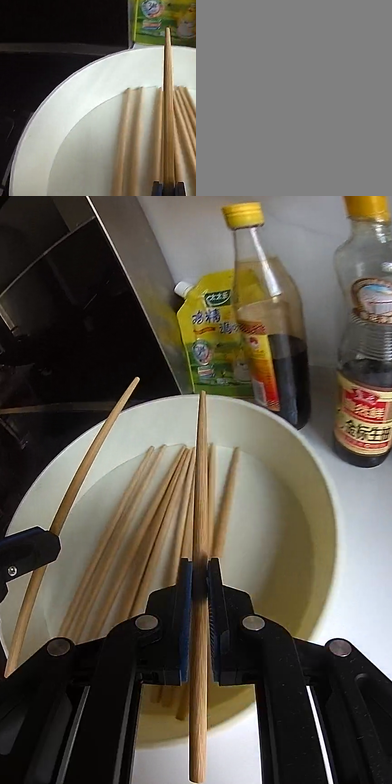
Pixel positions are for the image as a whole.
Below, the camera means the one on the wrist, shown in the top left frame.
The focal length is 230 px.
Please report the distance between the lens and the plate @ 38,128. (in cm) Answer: Looks like 21.5 centimetres.
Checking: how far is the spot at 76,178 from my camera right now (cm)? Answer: Its depth is about 22.4 centimetres.
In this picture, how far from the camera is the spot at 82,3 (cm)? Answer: That's 32.7 centimetres.
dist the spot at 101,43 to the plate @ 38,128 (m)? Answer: approx 0.209 metres
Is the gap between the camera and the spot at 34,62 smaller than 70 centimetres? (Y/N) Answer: Y.
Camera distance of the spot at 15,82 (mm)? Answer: The camera is 379 millimetres from the spot at 15,82.
